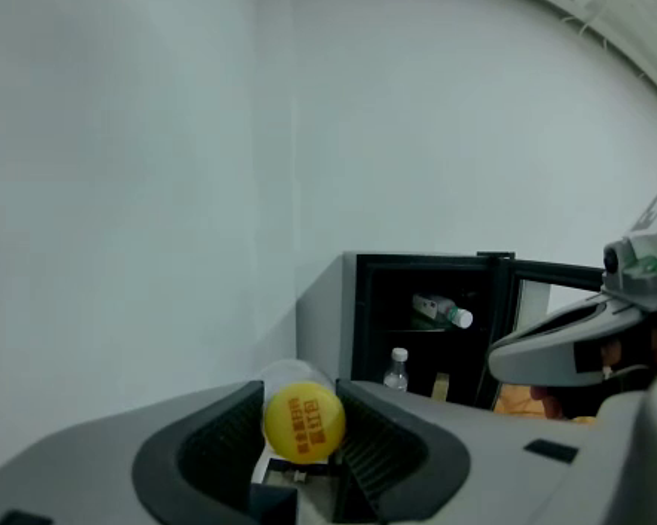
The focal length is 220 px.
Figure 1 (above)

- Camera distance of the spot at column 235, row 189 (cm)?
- Maybe 61.4 cm.
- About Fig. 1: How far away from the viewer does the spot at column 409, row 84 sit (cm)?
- Depth: 79.6 cm.
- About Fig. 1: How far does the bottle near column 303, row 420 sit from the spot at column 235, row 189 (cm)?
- Estimated: 65.7 cm.
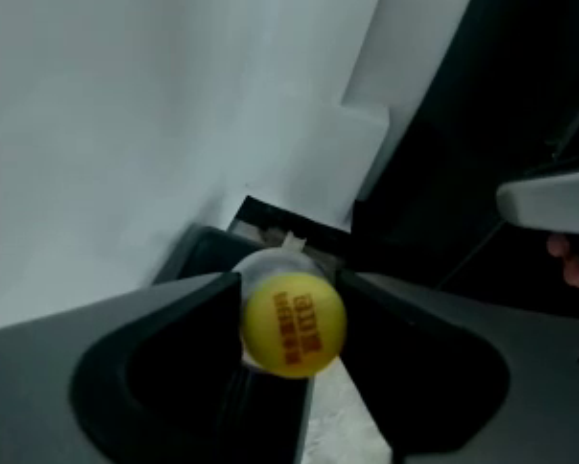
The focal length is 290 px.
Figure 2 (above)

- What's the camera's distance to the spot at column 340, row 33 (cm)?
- The depth is 40.4 cm.
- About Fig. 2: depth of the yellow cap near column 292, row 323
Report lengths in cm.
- Around 8.6 cm.
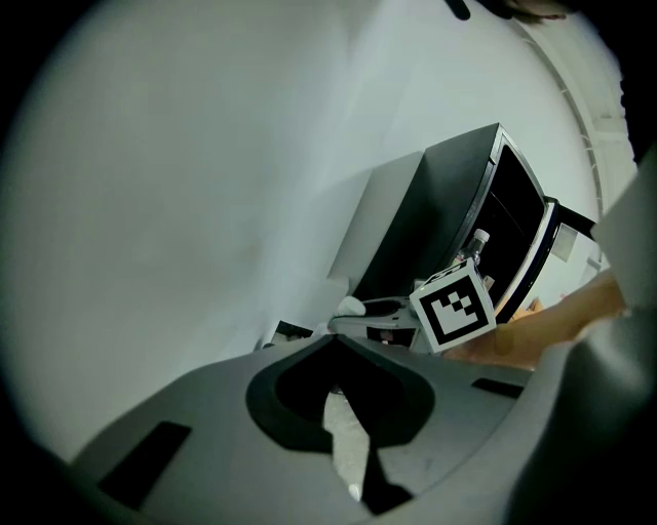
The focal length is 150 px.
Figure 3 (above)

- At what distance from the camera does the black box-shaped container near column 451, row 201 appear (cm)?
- Roughly 31.3 cm.
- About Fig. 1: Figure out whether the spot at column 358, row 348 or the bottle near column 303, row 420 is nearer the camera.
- The bottle near column 303, row 420 is closer.
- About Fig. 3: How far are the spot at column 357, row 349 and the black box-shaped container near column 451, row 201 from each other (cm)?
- I get 41.3 cm.
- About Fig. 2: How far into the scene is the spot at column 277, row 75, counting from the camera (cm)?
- Looks like 47.8 cm.
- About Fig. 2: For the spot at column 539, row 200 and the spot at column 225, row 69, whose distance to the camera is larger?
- The more distant is the spot at column 225, row 69.
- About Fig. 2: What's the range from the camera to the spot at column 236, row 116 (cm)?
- It's about 41.6 cm away.
